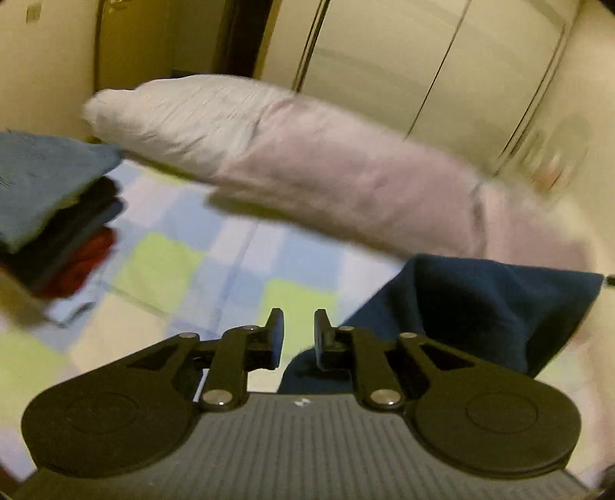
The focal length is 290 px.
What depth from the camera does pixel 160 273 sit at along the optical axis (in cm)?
50.1

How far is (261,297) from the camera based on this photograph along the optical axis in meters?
0.541

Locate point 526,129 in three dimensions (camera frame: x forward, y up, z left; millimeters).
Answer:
(1563, 889, -1755)

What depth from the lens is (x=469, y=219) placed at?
72.3 cm

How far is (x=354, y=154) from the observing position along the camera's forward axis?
69.5 centimetres

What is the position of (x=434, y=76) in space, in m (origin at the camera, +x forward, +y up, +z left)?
(1.592, 1.173, -0.944)

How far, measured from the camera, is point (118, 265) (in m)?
0.474

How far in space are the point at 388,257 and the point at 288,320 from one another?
1.116 ft

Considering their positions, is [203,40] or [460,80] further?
[203,40]

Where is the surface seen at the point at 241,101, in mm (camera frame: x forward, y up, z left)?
(833, 460, 188)

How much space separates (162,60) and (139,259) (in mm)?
1989

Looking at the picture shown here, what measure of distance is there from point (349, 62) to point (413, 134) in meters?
0.717

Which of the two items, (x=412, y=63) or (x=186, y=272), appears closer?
(x=186, y=272)

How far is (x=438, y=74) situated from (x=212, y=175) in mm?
1808

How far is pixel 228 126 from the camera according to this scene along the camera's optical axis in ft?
2.351

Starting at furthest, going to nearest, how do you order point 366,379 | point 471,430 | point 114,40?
point 114,40 → point 366,379 → point 471,430

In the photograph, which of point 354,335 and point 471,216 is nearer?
point 354,335

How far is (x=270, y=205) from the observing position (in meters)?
0.673

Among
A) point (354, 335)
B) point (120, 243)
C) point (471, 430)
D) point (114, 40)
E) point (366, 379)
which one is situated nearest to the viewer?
point (471, 430)

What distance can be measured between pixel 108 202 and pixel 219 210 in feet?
0.922

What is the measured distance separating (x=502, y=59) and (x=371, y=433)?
7.805ft

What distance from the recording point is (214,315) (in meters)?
0.480

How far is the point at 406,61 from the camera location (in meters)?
1.569
